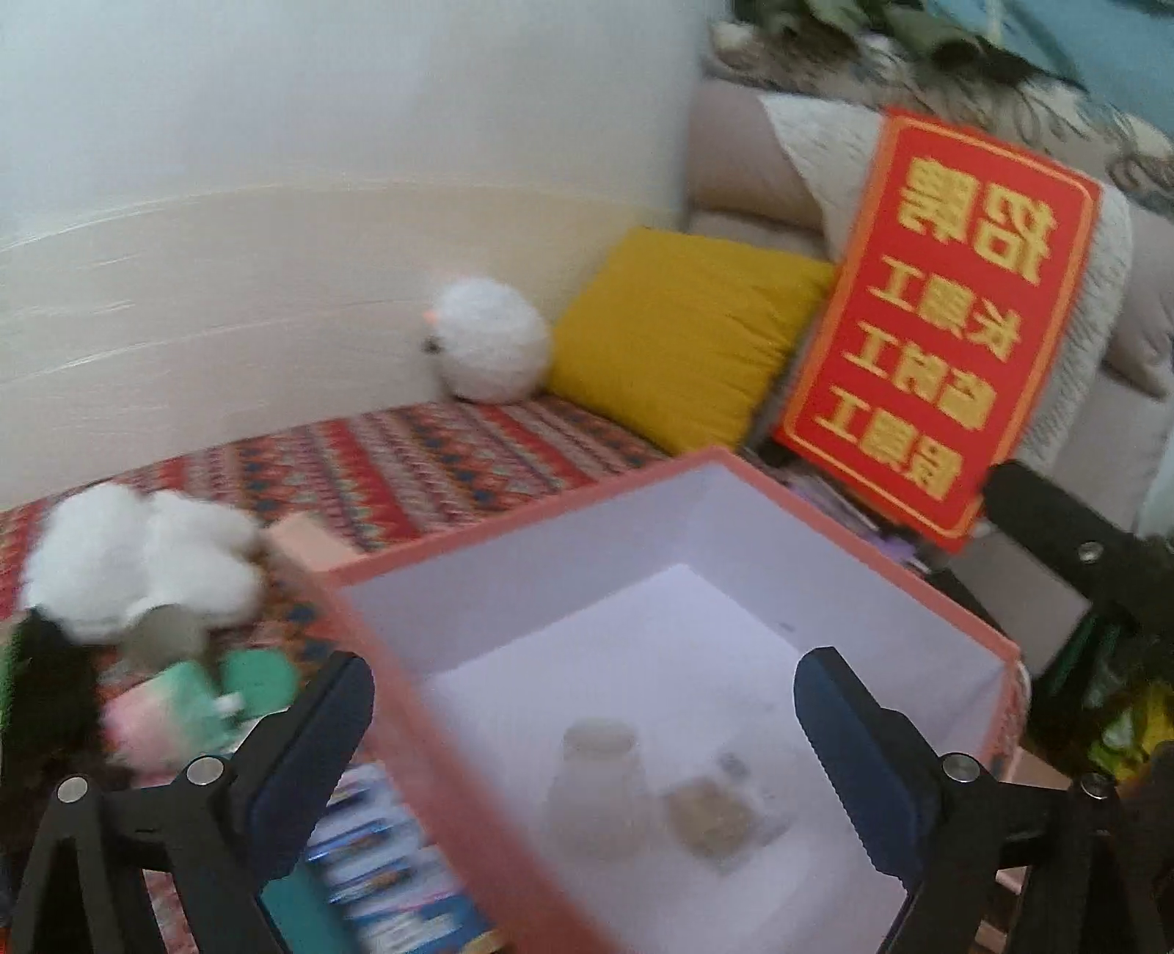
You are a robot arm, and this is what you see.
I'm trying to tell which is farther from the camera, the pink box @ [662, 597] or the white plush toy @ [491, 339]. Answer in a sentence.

Looking at the pink box @ [662, 597] and the white plush toy @ [491, 339], the one further back is the white plush toy.

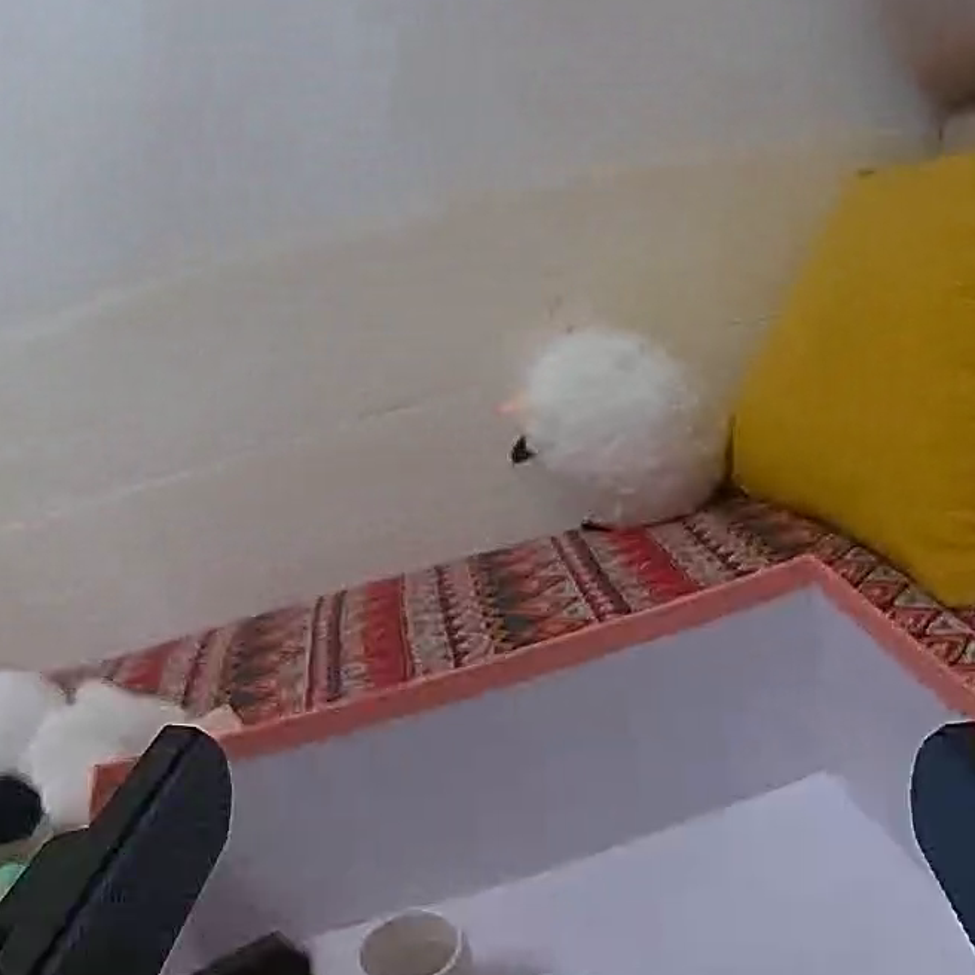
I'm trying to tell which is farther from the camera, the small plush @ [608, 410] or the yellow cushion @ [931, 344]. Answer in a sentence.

Looking at the small plush @ [608, 410] and the yellow cushion @ [931, 344], the one further back is the small plush.

